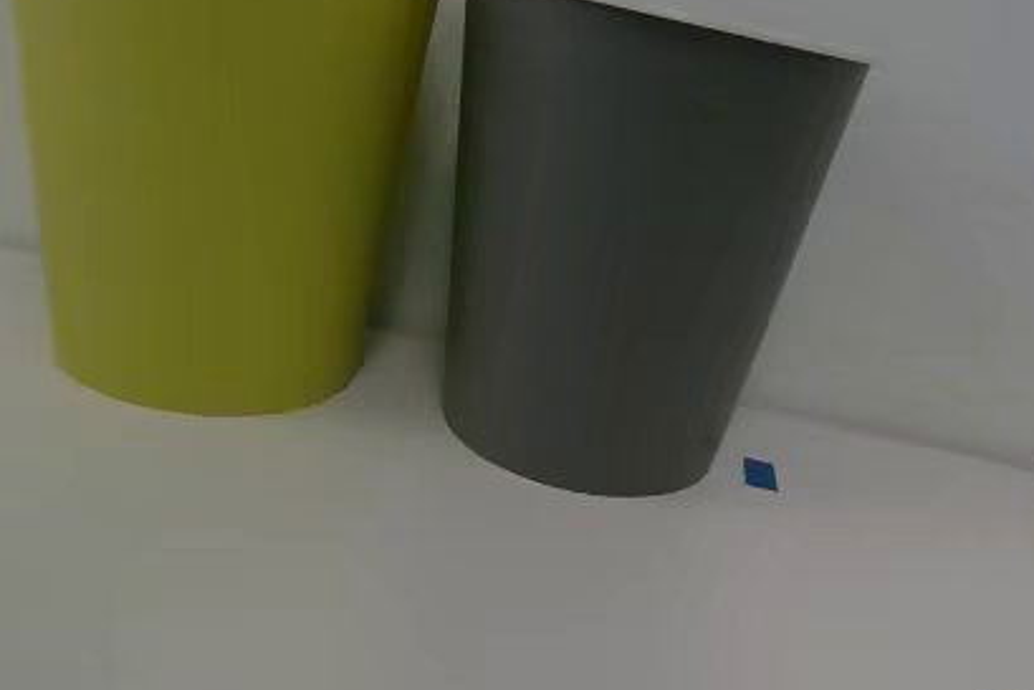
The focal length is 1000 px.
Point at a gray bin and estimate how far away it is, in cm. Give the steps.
Location: (620, 231)
Edges: (561, 487), (668, 21)
Size in the image = √((668 - 561)² + (487 - 21)²) = 478 px
Actual size ≈ 22.6 cm
Depth = focal length · actual size / size in the image = 1000 · 22.6 / 478 = 47.3 cm
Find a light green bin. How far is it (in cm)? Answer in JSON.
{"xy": [216, 163], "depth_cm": 42.8}
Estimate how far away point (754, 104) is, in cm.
41.0
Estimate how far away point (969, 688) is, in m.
0.42
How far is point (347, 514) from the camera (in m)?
0.44
